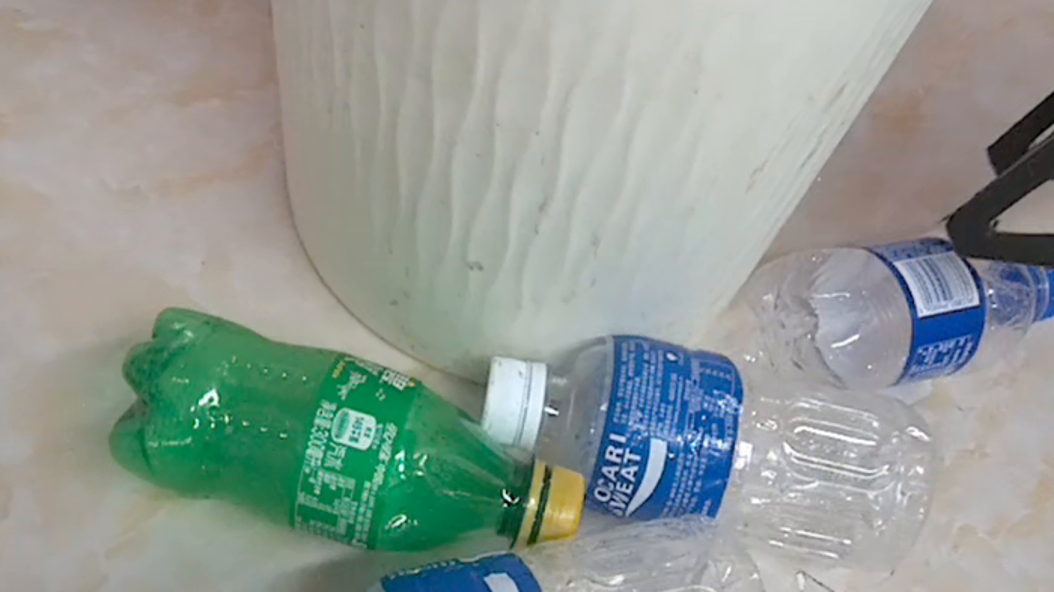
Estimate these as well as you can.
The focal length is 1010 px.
> In a pixel editor, which arrow, left or right, would you hold to drag a marker placed on the green bottle at (303, 433) over to the yellow cap at (554, 484)? Format: JSON
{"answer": "right"}
> Supposing the image were spun a quarter turn twice, would the green bottle at (303, 433) lie to the right or left of the yellow cap at (554, 484)? Format: JSON
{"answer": "right"}
